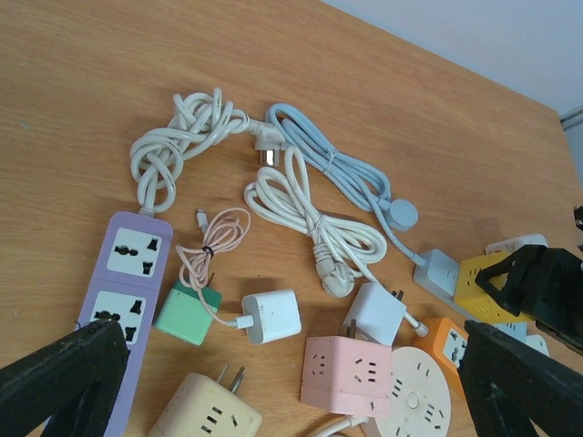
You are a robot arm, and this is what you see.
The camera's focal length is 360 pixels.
Operator: Based on this photo, what's the distance between the surface at (354, 298) and the surface at (162, 388)?
[A] 5 inches
[B] 8 inches
Robot: [B] 8 inches
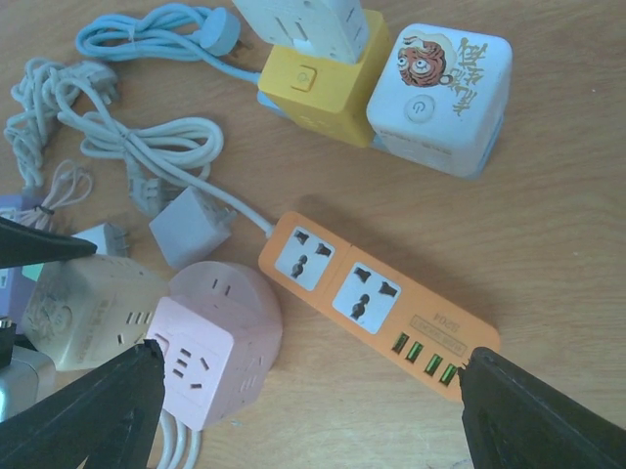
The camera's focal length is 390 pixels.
Operator: Based on this photo, what's the distance between the surface at (478, 167) and the surface at (205, 251)?
[A] 8 inches
[B] 5 inches
[C] 3 inches
Robot: [A] 8 inches
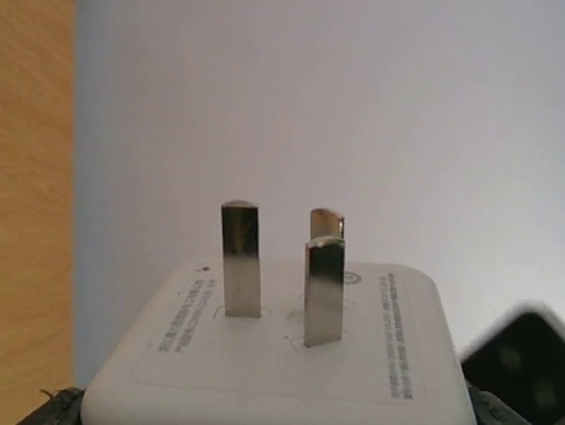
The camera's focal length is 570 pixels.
Operator: Based on this photo, what's the distance between the surface at (205, 412) and the surface at (426, 197)?
[A] 29 inches
[B] 98 inches
[C] 54 inches
Robot: [A] 29 inches
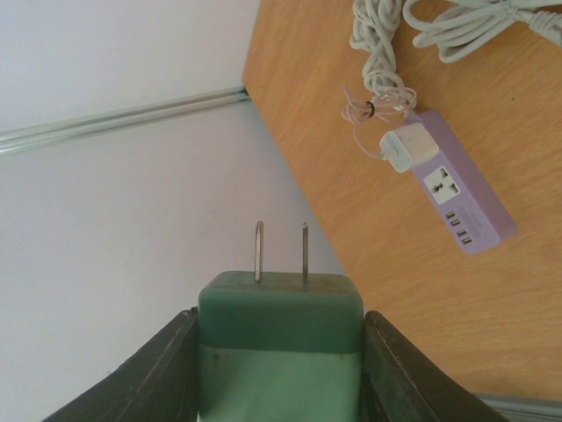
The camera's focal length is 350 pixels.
Operator: Based on this photo, what's the distance between the surface at (140, 125) and the surface at (234, 314)?
[A] 61 inches
[B] 14 inches
[C] 29 inches
[D] 128 inches
Robot: [C] 29 inches
